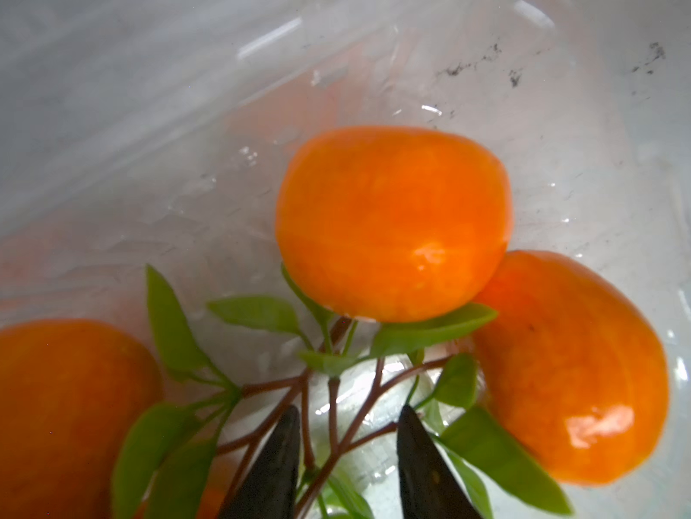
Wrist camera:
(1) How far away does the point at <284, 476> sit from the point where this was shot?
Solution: Approx. 7.4 cm.
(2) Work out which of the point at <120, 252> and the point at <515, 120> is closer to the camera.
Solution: The point at <120, 252>.
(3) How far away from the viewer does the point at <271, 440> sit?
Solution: Approx. 7.9 cm.
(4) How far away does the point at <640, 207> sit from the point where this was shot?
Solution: Approx. 14.0 cm.
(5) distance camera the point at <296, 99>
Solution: Approx. 10.8 cm.
